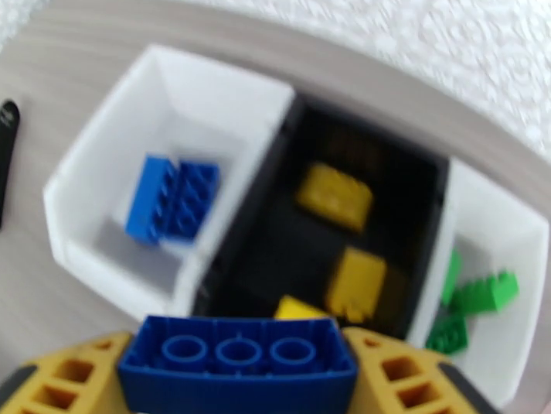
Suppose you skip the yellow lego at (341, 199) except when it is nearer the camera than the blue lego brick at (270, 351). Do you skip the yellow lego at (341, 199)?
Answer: Yes.
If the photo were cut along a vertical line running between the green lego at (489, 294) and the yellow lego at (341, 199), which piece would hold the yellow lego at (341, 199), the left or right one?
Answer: Left.
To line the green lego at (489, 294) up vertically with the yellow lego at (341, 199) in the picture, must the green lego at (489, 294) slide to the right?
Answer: No.
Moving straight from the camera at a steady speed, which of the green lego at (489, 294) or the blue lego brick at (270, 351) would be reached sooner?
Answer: The blue lego brick.
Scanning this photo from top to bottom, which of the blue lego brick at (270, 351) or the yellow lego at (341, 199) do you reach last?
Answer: The blue lego brick.
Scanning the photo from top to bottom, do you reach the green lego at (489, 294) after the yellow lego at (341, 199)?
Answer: Yes.
